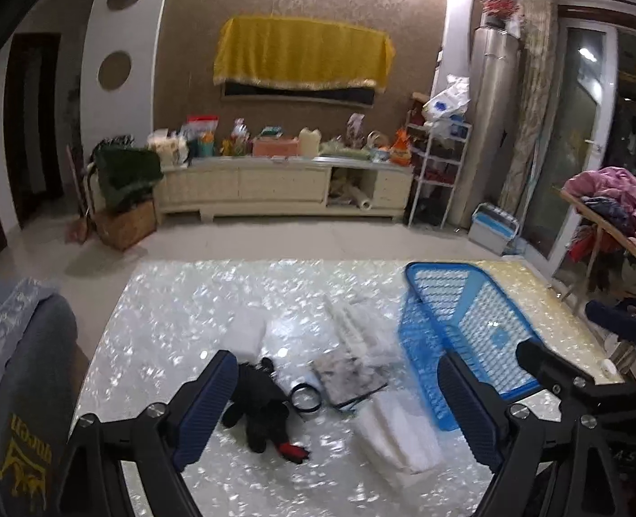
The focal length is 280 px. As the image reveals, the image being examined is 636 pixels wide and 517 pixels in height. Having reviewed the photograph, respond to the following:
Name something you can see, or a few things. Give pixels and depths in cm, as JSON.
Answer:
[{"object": "black plush toy", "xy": [264, 406], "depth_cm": 28.6}, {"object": "table", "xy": [187, 316], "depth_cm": 46.8}]

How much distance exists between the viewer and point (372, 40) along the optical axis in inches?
57.32

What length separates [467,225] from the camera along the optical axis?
6.573ft

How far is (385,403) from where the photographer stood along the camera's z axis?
31.5cm

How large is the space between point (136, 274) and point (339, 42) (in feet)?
6.017

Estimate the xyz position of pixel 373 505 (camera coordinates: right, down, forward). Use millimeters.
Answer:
(62, 296, 228)

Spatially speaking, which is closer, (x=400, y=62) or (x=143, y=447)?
(x=143, y=447)

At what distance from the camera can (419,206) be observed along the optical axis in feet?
6.459

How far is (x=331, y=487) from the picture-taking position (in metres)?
0.250

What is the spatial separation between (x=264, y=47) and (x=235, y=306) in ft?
5.703

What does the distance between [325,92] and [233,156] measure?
2.530 feet

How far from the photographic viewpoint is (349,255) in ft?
5.056

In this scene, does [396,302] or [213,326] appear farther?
[396,302]

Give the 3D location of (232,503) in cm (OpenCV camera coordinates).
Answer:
(-10.9, 28.4, 21.6)

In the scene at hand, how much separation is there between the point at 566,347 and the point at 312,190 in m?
1.603

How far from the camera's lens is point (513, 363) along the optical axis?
0.327 m

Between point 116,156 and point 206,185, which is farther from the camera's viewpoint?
point 206,185

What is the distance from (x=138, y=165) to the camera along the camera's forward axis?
1.200m
